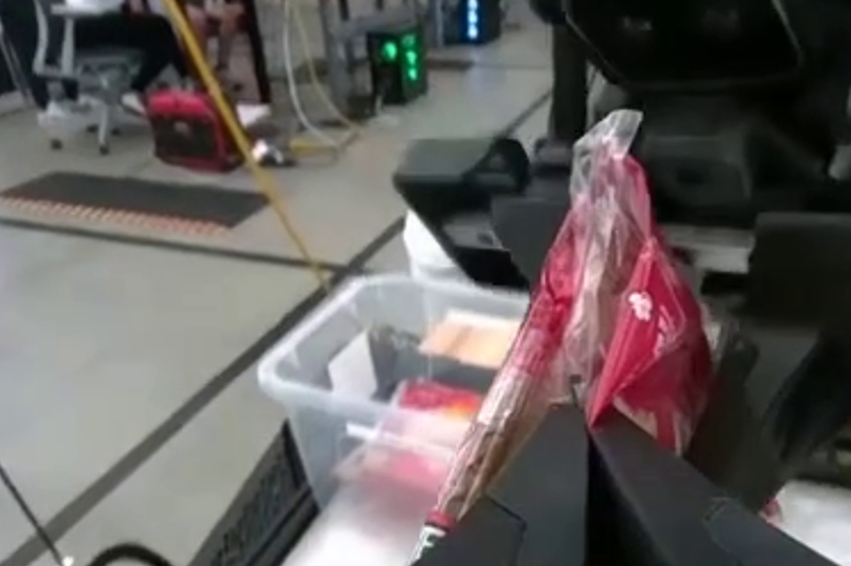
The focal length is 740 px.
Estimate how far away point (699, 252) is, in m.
0.173
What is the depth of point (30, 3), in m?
4.187
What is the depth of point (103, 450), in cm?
200.8
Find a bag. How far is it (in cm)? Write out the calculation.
Pixel: (188, 131)
Opposite edges: (185, 93), (201, 169)
Span in the image = √((201 − 185)² + (169 − 93)²) = 78 px
True span ≈ 39.5 cm
Depth = focal length × true span / span in the image = 740 × 39.5 / 78 = 374.7 cm
